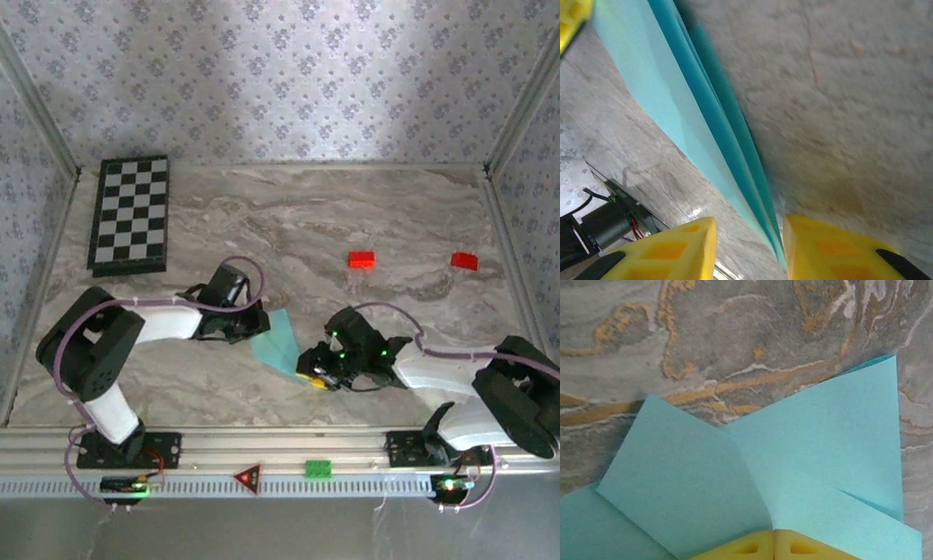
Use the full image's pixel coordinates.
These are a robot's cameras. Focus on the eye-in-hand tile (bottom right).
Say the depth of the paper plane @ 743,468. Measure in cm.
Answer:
about 8.0cm
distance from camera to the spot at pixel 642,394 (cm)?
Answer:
about 6.6cm
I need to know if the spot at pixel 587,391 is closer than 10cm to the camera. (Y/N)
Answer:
Y
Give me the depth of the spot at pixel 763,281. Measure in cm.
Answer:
about 7.4cm
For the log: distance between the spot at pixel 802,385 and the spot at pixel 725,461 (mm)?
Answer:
about 26mm
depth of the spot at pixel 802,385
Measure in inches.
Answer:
about 3.4in
